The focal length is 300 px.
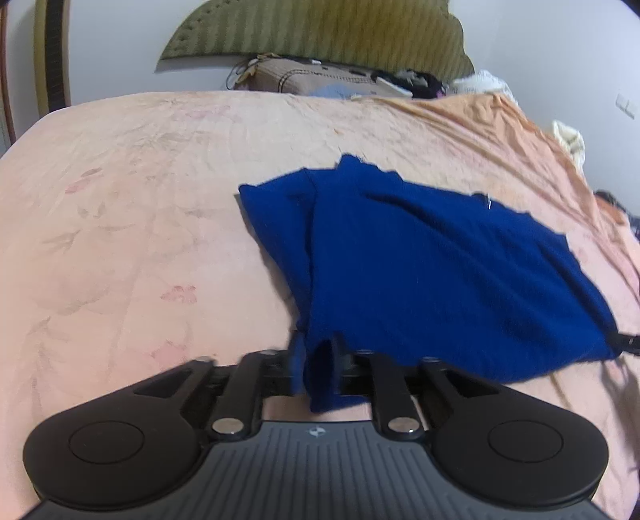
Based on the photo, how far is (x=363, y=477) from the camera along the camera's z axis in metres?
0.046

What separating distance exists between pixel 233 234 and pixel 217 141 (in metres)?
0.177

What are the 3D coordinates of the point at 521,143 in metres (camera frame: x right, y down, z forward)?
(0.568, -0.340, 0.634)

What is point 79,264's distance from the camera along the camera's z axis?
0.172 meters

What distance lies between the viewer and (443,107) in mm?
672

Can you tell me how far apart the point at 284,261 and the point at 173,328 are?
8.9 cm

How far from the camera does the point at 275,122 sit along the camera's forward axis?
41.9 centimetres

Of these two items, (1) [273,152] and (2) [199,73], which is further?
(2) [199,73]

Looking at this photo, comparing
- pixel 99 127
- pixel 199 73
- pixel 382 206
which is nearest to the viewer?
pixel 382 206

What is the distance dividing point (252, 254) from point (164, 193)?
0.369 ft

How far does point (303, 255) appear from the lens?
212mm

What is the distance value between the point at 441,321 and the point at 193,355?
16.7 centimetres

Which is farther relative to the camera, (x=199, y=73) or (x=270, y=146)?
(x=199, y=73)

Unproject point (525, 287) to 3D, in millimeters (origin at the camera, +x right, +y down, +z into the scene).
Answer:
(208, 22, 246)

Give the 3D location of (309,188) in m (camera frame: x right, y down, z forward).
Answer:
(-0.008, -0.075, 0.284)

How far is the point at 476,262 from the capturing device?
9.50 inches

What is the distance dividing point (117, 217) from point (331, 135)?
324 millimetres

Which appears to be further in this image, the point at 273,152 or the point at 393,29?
the point at 393,29

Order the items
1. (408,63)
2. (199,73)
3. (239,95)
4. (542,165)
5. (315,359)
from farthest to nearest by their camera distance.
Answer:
(408,63), (199,73), (542,165), (239,95), (315,359)

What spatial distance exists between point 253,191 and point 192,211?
58 millimetres

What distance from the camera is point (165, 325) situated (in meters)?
0.164

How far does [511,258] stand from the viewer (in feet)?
0.916

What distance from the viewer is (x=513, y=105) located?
68.5cm
